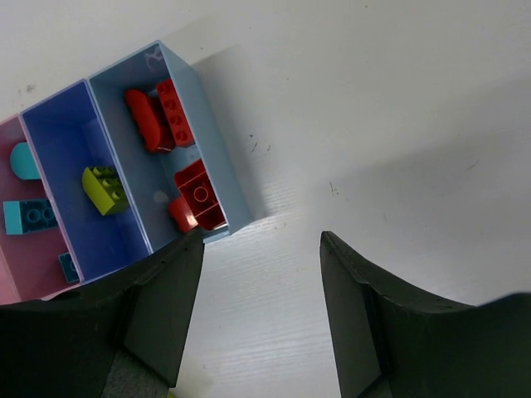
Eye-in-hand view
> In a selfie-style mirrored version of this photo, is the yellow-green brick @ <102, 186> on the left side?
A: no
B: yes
A
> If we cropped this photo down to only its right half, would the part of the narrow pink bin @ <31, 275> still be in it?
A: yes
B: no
B
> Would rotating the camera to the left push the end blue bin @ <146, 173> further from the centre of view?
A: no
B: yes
A
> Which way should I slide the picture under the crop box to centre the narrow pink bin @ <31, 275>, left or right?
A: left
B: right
B
